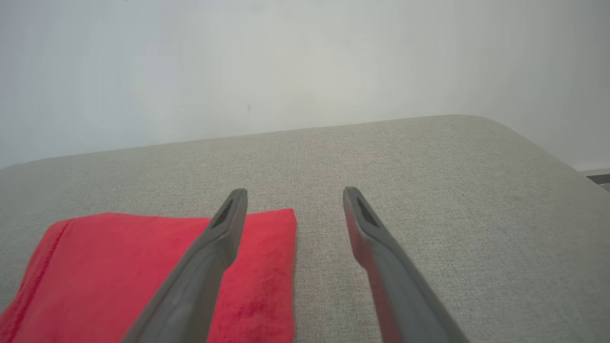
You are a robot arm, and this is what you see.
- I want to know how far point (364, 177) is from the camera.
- approx. 27.7 cm
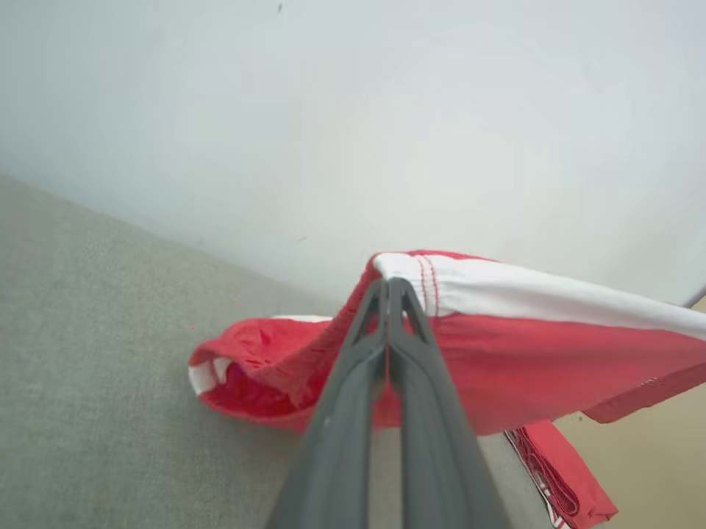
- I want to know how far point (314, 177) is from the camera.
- approx. 51.9 cm
